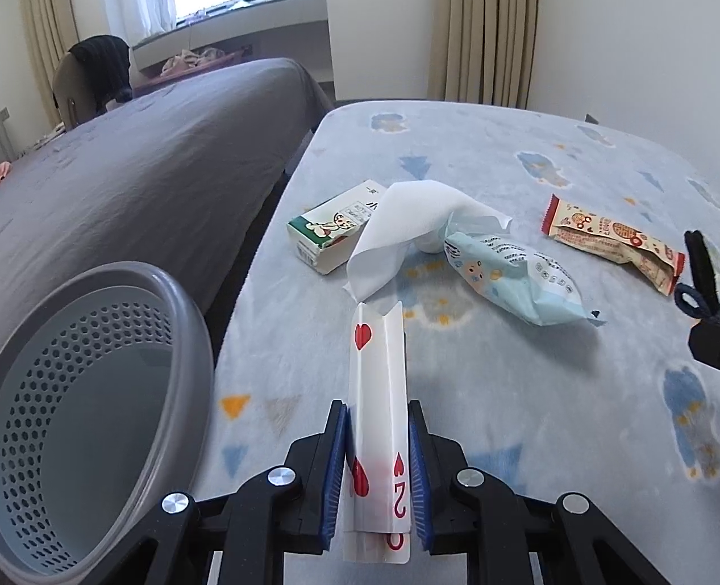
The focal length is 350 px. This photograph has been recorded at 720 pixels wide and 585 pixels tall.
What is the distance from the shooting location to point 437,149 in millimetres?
366

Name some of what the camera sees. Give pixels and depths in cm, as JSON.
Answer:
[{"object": "basket", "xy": [90, 443], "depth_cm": 27.3}]

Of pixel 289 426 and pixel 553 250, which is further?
pixel 553 250

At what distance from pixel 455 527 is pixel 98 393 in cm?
38.4

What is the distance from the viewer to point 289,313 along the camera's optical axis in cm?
21.1

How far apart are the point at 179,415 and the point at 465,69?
6.178 feet

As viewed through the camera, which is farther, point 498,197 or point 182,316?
point 498,197

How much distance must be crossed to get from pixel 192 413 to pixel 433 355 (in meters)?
0.13

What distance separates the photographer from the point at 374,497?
0.09m

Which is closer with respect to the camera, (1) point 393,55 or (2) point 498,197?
(2) point 498,197

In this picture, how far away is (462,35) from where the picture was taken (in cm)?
132.9

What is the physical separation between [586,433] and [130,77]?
2.84 m

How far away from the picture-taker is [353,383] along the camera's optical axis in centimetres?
11.9

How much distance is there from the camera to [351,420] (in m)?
0.11

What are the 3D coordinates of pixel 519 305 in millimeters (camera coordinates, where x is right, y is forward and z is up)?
(81, 166, -5)

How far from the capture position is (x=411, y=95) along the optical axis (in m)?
1.74

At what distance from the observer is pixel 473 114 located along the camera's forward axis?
462mm

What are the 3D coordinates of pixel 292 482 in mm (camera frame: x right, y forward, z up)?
(-17, 73, -45)
